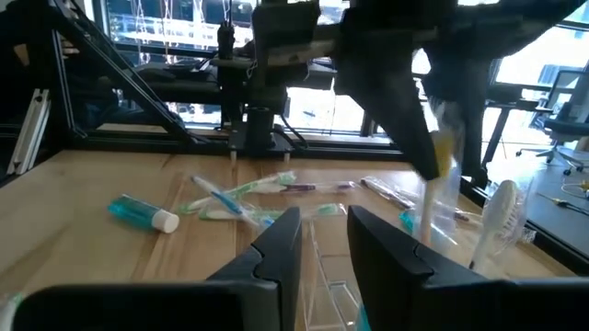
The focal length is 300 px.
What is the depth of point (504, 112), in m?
2.920
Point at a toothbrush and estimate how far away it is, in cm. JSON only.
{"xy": [498, 211], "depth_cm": 16.4}
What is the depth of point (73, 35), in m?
0.484
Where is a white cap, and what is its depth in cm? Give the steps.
Location: (164, 220)
Edges: (153, 216), (177, 226)
Size in the image = √((177 - 153)² + (226 - 216)²) = 26 px
True size ≈ 2.9 cm
Distance = focal length · true size / size in the image = 300 · 2.9 / 26 = 33.5 cm
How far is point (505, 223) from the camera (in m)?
0.162
